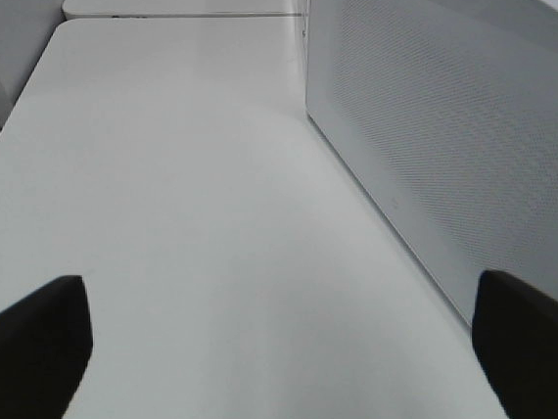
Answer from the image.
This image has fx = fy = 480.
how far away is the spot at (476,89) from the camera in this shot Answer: It's about 0.280 meters away.
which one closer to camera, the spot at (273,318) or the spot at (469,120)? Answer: the spot at (469,120)
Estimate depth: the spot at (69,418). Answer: Somewhere near 0.339 meters.
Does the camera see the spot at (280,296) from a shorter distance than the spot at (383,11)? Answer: no
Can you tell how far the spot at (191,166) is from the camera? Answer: About 0.490 meters from the camera.
